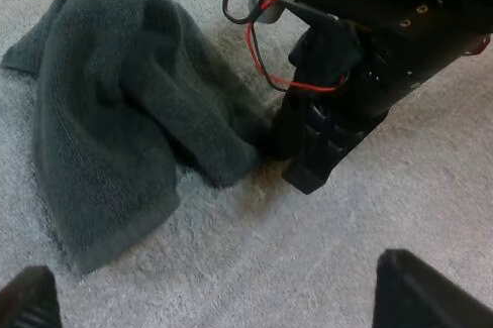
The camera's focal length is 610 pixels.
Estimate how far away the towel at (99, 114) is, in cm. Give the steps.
Actual size ~ 15.4 cm
Edge pixels: (33, 157), (210, 45)
Size in pixels = sqrt((210 - 33)**2 + (157 - 45)**2) = 209 px
Distance = focal length * actual size / size in pixels = 610 * 15.4 / 209 = 44.9 cm
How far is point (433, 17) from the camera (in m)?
0.268
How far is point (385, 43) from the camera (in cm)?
29.9
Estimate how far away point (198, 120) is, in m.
0.417
